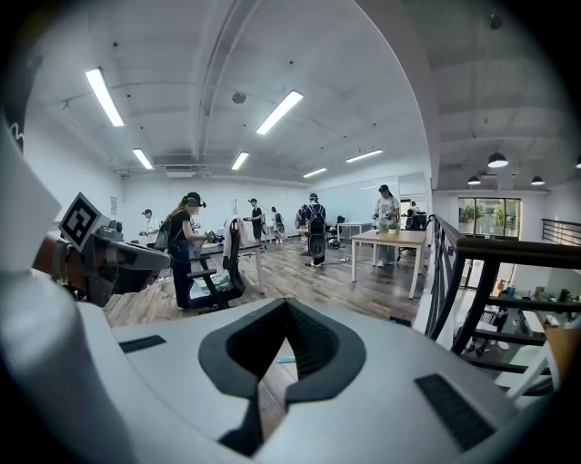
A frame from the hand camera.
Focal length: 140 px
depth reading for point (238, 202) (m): 5.3
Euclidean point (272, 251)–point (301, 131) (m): 4.0
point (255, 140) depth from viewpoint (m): 3.9
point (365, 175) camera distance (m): 4.8
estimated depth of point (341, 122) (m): 3.2
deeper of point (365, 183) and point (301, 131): point (365, 183)
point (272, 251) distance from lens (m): 4.6
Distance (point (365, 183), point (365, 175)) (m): 0.3
